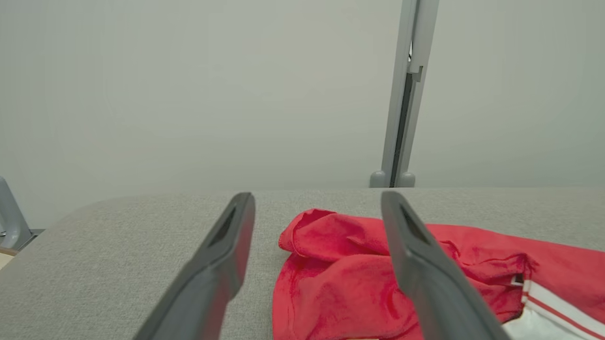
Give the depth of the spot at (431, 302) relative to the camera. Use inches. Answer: 2.6 inches.
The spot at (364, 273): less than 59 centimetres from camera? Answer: Yes.
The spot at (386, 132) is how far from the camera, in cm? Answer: 77.8 centimetres.
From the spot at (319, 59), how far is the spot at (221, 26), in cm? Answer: 21.2 centimetres.
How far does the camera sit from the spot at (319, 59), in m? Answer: 0.701 metres.
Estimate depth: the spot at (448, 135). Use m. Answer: 0.768 metres.
